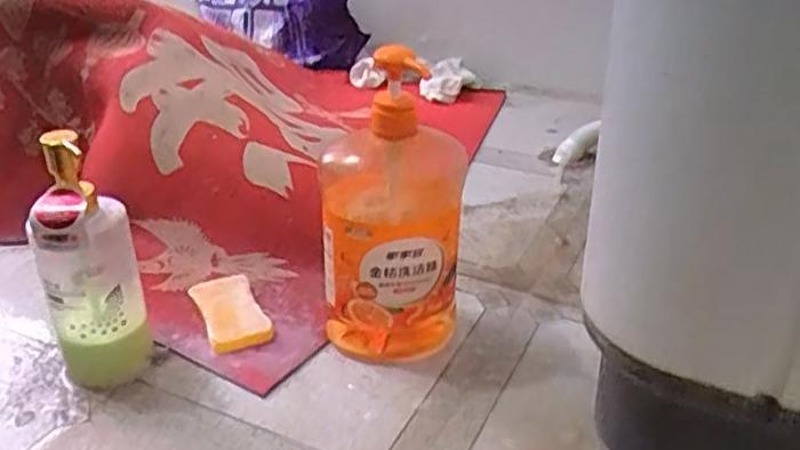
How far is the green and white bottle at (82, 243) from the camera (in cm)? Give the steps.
Endpoints: (50, 131), (123, 383)
Actual size ≈ 21.2 cm
Apparent size = √((123 − 50)² + (383 − 131)²) = 262 px
Focal length ≈ 740 px
Distance from the camera = focal length × actual size / apparent size = 740 × 21.2 / 262 = 59.9 cm
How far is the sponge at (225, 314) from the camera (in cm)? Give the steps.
Endpoints: (216, 278), (246, 348)
Actual size ≈ 7.2 cm
Apparent size = √((246 − 216)² + (348 − 278)²) = 76 px
Distance from the camera = focal length × actual size / apparent size = 740 × 7.2 / 76 = 70.1 cm
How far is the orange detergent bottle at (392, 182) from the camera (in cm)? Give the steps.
Endpoints: (392, 43), (392, 362)
Actual size ≈ 26.5 cm
Apparent size = 362 − 43 = 319 px
Distance from the camera = focal length × actual size / apparent size = 740 × 26.5 / 319 = 61.5 cm
